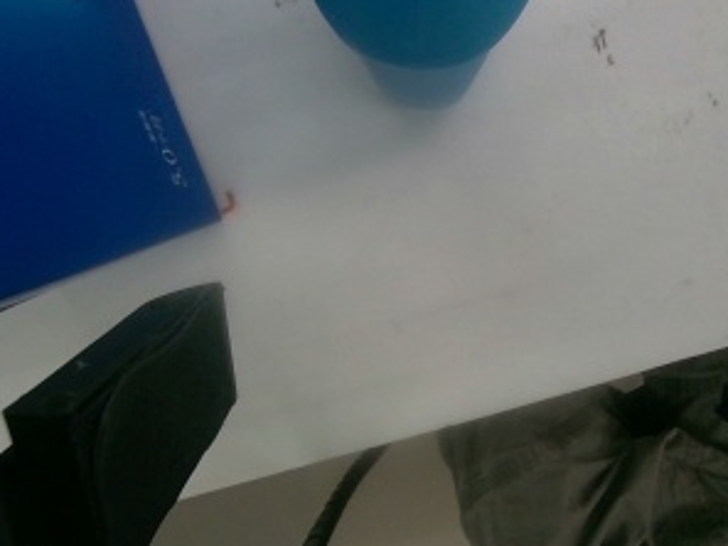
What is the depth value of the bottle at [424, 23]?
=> Roughly 9.9 cm from the viewpoint.
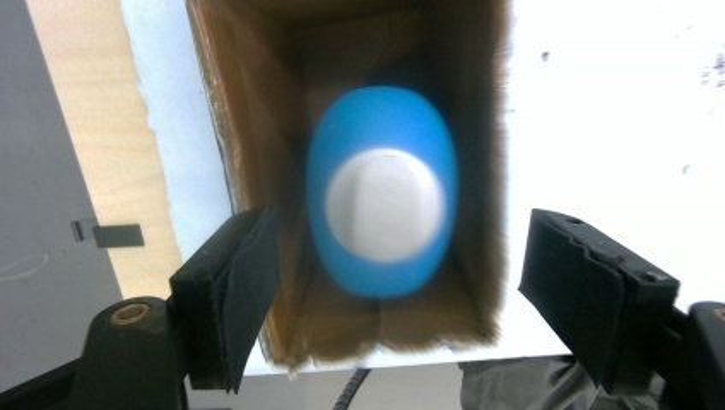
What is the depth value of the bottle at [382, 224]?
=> Roughly 10.9 cm from the viewpoint.
